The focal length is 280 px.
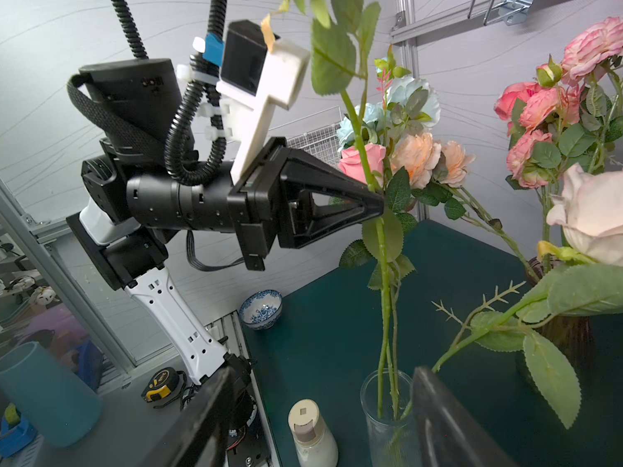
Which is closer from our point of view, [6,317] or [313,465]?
[313,465]

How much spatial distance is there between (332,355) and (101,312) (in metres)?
0.572

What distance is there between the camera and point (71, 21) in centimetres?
53.0

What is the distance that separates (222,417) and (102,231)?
16.05 inches

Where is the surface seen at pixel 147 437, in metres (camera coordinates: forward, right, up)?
(0.589, -0.331, -0.386)

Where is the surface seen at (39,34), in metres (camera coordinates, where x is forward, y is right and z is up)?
(0.520, -0.496, 0.342)

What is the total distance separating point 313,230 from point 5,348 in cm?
134.4

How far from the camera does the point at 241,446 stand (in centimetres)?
51.8

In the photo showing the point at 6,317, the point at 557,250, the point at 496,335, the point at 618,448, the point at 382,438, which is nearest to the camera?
the point at 557,250

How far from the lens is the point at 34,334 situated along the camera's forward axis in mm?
807

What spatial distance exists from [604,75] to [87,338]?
1.194m

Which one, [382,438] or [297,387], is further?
[297,387]

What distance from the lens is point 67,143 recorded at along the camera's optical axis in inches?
23.06

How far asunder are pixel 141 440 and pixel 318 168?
0.675m

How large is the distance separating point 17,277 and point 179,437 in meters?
1.358

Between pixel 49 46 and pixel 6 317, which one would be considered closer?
pixel 49 46

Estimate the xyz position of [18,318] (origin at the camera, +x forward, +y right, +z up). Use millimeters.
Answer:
(1058, -1053, -286)

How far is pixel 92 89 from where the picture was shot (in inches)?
7.41

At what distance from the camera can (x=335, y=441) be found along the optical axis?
1.533ft

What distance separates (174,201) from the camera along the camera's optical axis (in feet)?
0.725

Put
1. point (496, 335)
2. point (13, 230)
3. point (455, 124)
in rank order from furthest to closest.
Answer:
point (455, 124), point (13, 230), point (496, 335)

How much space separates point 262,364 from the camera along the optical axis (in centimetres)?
66.6

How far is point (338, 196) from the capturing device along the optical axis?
8.20 inches
